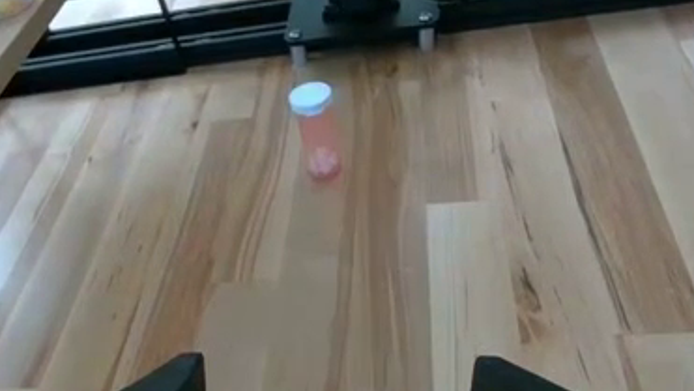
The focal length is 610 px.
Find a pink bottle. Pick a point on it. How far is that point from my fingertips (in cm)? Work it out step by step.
Where the fingertips would meet: at (352, 386), depth ≈ 11.0 cm
Pink bottle: at (311, 98), depth ≈ 37.1 cm
Ahead = object depth - fingertip depth = 37.1 - 11.0 = 26.1 cm
Right of the fingertips ≈ -0.1 cm
Down from the fingertips ≈ -13.0 cm
Total distance = √(ahead² + right² + down²) = √(26.1² + (-0.1)² + (-13.0)²) = 29.2 cm
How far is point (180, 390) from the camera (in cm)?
8.7
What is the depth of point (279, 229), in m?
0.390
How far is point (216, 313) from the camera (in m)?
0.355
